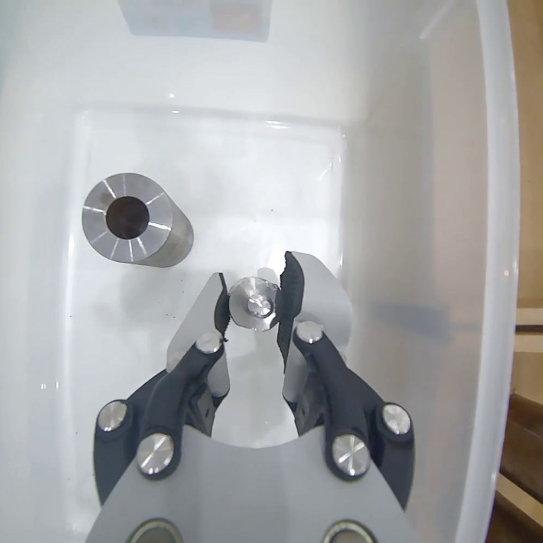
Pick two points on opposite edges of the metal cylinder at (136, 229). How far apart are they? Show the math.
True span ≈ 3.7 cm
Edge pixels: (132, 263), (144, 176)
Span in the image = sqrt((144 - 132)^2 + (263 - 176)^2) = 88 px
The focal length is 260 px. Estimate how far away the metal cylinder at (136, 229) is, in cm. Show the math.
Depth = focal length * true span / span in the image = 260 * 3.7 / 88 = 10.9 cm
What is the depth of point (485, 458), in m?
0.069
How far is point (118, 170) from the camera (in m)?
0.155
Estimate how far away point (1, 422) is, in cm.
14.7
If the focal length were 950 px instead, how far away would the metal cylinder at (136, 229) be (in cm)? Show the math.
Depth = focal length * true span / span in the image = 950 * 3.7 / 88 = 39.9 cm
